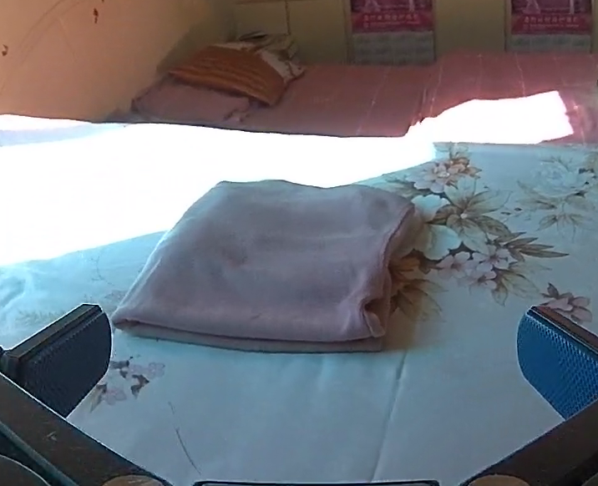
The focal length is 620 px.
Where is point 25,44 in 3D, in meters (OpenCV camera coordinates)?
(-0.707, -0.488, 1.432)

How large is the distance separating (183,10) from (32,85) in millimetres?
958

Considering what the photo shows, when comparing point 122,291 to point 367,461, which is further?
point 122,291

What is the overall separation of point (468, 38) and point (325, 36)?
0.66 metres

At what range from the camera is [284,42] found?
2722mm

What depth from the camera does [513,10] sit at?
2.51 metres

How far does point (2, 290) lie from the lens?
2.057ft

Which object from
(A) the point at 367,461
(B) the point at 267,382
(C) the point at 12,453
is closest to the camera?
(C) the point at 12,453

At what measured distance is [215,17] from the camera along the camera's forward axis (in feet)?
8.46

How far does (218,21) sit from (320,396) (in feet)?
7.97

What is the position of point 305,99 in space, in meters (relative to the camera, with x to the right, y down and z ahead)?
(0.020, -0.473, 2.033)

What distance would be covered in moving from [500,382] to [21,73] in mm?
1400

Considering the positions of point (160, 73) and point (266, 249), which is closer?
point (266, 249)

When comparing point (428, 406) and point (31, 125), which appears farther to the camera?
point (31, 125)

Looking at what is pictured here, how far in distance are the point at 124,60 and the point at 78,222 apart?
131.2cm

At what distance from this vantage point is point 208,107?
6.344 feet

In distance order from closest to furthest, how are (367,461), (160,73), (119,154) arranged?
(367,461) → (119,154) → (160,73)

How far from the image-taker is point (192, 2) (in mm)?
2344

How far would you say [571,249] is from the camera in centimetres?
58.8

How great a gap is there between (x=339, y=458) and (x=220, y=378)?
0.426 ft

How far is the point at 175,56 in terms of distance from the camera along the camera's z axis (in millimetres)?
2246

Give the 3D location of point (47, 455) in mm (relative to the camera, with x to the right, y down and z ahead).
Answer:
(-29, 25, 66)

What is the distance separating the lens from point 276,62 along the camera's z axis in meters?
2.20
